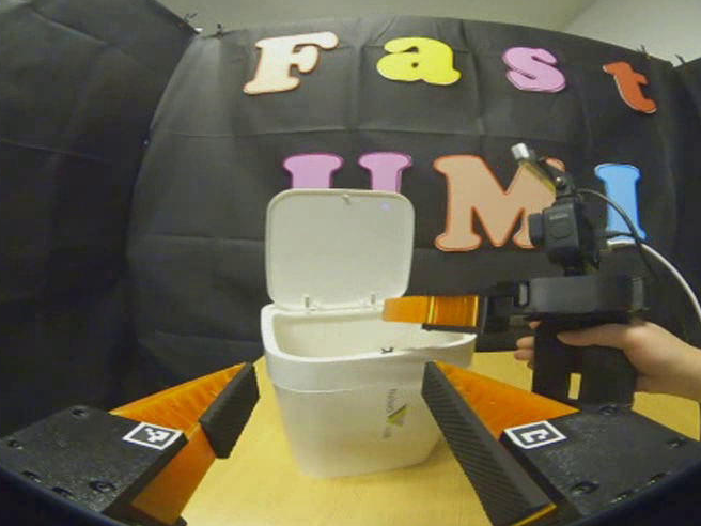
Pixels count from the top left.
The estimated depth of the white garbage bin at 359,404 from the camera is 28.6 centimeters.
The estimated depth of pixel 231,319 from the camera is 87.4 centimeters.
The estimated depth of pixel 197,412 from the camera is 9.7 centimeters.
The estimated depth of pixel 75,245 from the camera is 64.4 centimeters.
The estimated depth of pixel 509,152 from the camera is 74.7 centimeters.
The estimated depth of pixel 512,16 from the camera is 98.1 centimeters.
